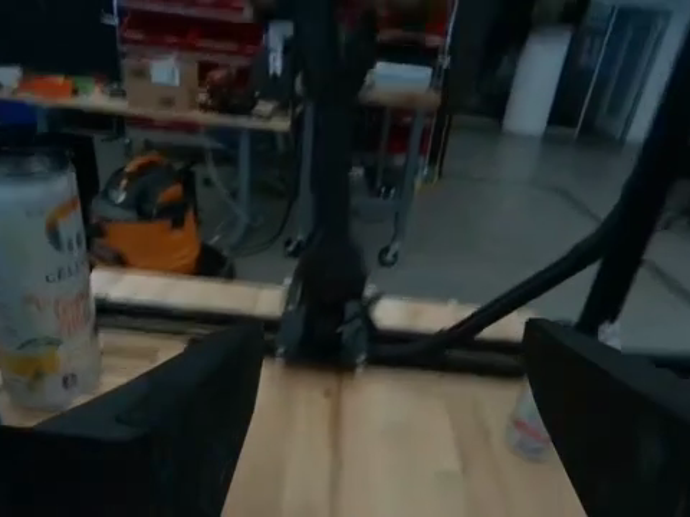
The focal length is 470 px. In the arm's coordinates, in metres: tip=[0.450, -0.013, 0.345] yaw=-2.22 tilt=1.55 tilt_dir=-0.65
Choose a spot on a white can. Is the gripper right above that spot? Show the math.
White can: pixel (16, 191)
Where the gripper would land: below the image
Gap right in the image ≈ -0.188 m
Gap up in the image ≈ 0.139 m
Image right, in the arm's axes = (cos(yaw), sin(yaw)) = (cos(-2.22), sin(-2.22)) = (-0.605, -0.797)
Image up, in the arm's axes = (-sin(yaw), cos(yaw)) = (0.797, -0.605)
Move = gap right * image right + gap up * image up = -0.188 * (-0.605, -0.797) + 0.139 * (0.797, -0.605) = (0.225, 0.066) m
Target = tip + move = (0.450, -0.013) + (0.225, 0.066) = (0.675, 0.053) m
Distance to move = sqrt(0.225^2 + 0.066^2) = 0.234 m
Lined up (within 0.02 m)? 0.234 >= 0.02, so no
